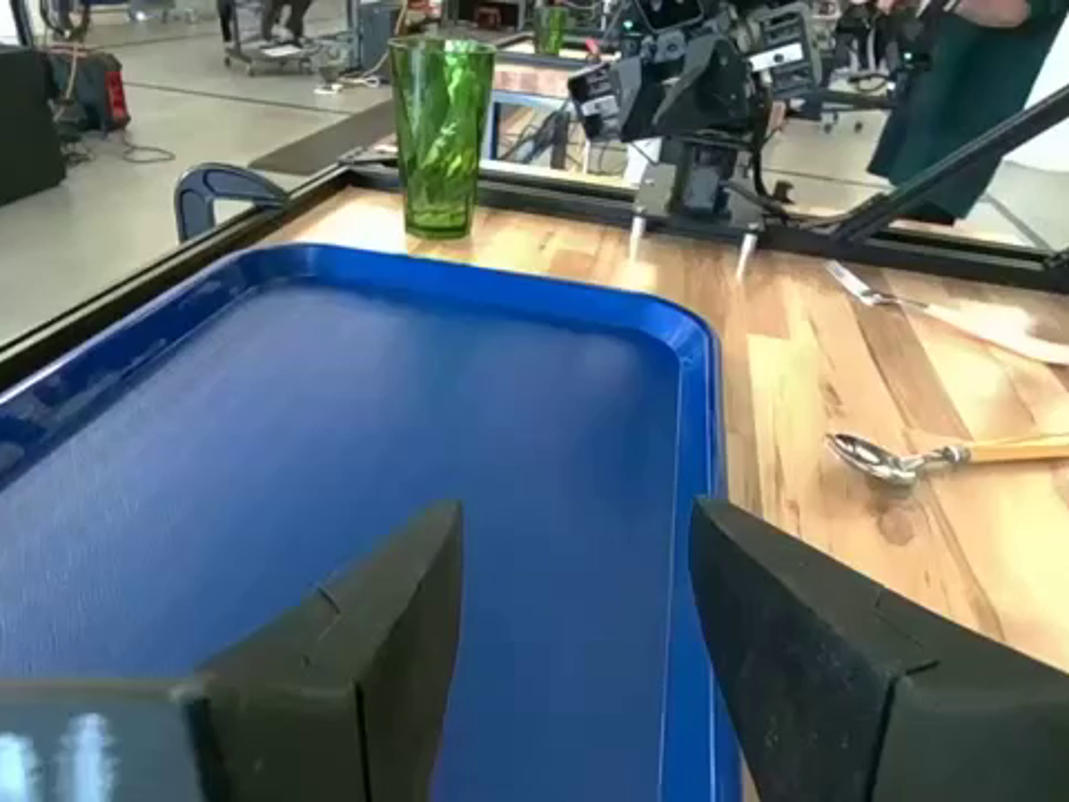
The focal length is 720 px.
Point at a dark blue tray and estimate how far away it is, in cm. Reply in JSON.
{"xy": [344, 386], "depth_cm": 43.1}
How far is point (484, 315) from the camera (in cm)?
53.1
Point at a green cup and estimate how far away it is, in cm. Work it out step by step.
Location: (442, 67)
Opposite edges: (397, 137), (482, 137)
Apparent size = 482 - 397 = 85 px
Physical size ~ 7.4 cm
Depth = focal length * physical size / apparent size = 720 * 7.4 / 85 = 62.7 cm
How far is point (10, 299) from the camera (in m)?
2.36
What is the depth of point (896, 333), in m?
0.56
